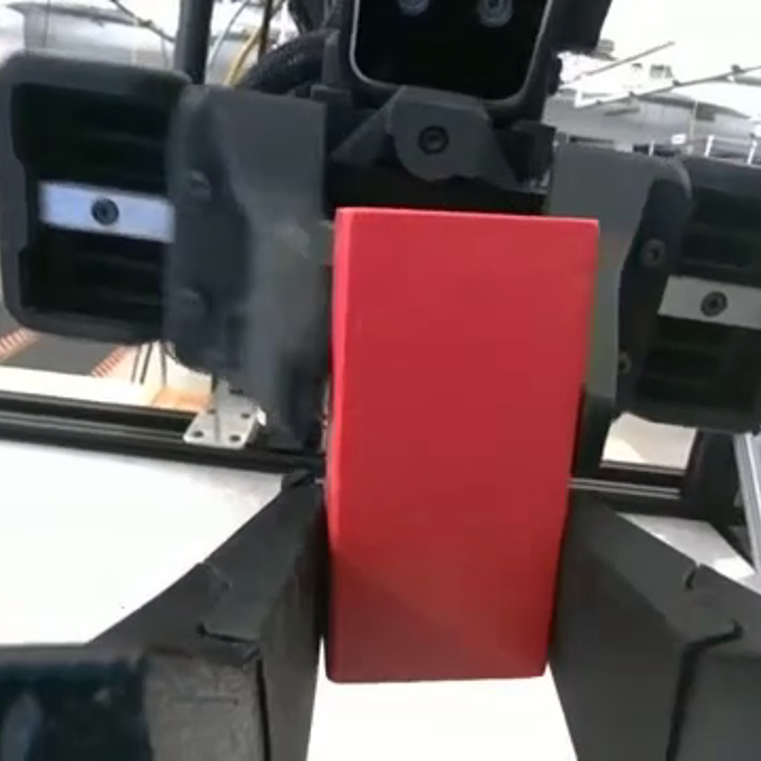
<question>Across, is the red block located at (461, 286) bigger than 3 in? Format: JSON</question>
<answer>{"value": false}</answer>
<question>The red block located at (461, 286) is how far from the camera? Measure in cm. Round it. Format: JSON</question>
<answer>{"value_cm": 8}</answer>
